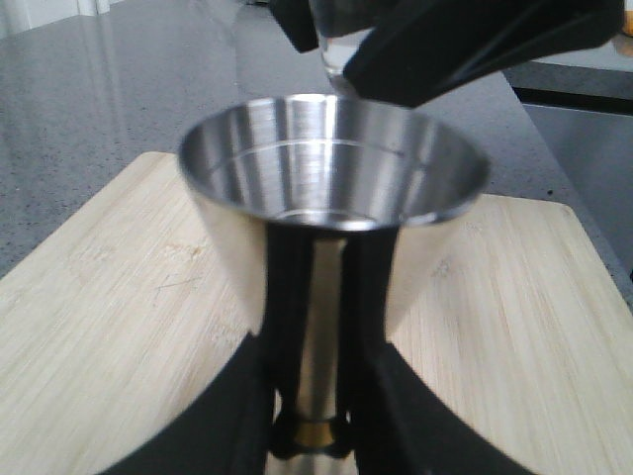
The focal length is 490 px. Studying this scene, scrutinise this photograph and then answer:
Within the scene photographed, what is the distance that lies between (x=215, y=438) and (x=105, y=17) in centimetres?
81.2

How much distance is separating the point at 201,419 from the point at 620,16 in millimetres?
141

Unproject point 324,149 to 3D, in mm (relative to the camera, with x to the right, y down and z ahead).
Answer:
(2, -14, 98)

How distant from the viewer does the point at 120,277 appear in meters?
0.221

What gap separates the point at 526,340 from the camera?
0.675 feet

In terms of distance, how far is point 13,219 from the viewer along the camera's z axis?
0.285m

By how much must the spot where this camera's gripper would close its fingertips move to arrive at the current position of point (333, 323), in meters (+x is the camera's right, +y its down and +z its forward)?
(0.003, -0.018, -0.045)

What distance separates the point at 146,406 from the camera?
0.548 ft

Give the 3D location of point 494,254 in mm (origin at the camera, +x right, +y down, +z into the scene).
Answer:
(93, 19, 256)

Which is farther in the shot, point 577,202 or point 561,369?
point 577,202

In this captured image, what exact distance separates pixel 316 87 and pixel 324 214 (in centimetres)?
45.8

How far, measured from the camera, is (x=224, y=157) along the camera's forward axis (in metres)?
0.088

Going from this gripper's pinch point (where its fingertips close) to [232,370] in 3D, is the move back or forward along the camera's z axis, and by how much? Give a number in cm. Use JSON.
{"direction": "back", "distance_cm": 2.7}

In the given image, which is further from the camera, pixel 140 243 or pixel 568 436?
pixel 140 243

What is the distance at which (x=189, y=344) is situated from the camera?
19.1cm

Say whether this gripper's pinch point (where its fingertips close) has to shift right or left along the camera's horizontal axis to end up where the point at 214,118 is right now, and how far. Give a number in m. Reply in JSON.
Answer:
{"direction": "left", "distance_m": 0.018}

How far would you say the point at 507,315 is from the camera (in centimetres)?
21.8

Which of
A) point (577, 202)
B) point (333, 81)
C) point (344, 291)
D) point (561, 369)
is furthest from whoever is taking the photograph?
point (577, 202)

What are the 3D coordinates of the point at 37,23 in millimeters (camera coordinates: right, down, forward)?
(-385, -267, 676)

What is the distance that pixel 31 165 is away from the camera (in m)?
0.341

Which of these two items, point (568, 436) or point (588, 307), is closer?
point (568, 436)

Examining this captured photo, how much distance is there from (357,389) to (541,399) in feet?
0.395

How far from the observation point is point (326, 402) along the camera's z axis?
0.091 meters

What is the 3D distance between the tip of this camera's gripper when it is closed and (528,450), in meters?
0.095

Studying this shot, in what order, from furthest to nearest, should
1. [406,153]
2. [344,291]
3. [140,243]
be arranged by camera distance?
[140,243] > [406,153] > [344,291]

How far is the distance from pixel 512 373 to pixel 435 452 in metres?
0.140

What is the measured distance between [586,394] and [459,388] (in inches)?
1.88
